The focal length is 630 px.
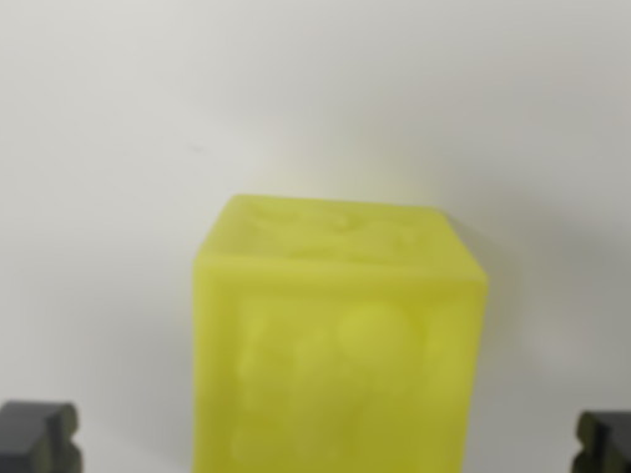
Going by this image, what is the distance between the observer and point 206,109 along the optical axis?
15.9 cm

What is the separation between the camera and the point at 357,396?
123 mm

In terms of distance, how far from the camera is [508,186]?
162mm

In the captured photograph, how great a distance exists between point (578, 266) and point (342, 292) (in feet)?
0.266

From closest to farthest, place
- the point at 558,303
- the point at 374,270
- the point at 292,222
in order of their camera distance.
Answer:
the point at 374,270, the point at 292,222, the point at 558,303

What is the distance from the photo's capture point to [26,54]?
156 millimetres

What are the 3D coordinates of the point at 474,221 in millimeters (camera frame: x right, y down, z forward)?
(42, -4, 164)

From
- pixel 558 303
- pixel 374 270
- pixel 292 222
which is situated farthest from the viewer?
pixel 558 303

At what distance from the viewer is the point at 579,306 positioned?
16.9 centimetres

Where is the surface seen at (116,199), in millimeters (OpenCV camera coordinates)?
(-51, -10, 165)

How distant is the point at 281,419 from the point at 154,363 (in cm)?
6.4

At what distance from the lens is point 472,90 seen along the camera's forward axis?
15.6 centimetres

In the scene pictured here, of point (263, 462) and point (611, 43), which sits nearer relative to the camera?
point (263, 462)

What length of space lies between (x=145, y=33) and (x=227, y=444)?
97 mm

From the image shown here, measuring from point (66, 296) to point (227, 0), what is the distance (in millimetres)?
87

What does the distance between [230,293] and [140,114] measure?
0.065m

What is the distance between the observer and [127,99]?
0.520ft

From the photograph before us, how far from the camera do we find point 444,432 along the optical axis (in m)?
0.123

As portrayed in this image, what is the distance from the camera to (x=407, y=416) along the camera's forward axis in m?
0.123

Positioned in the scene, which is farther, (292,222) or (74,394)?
(74,394)

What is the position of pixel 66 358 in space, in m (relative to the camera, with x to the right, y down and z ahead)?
(-0.068, 0.034, 0.176)

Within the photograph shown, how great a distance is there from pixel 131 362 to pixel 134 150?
5.9 centimetres

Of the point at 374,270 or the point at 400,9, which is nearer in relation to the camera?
the point at 374,270
